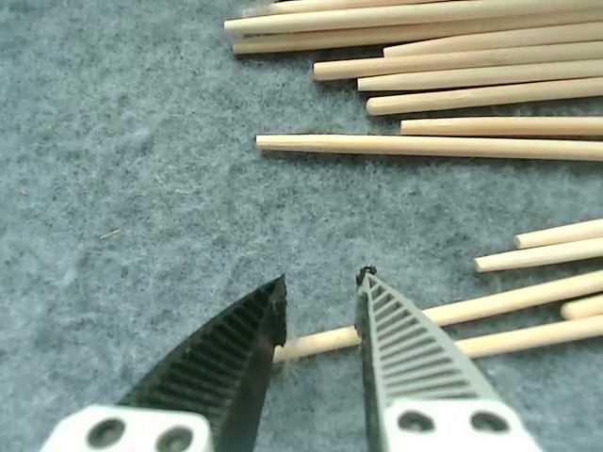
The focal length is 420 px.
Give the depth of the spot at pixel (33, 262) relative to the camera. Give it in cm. 14 centimetres.
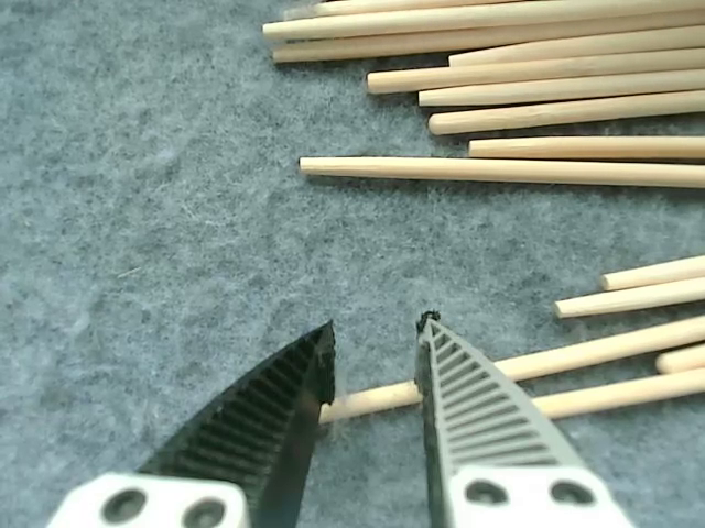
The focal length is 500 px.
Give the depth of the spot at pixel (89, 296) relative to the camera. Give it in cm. 14 centimetres.
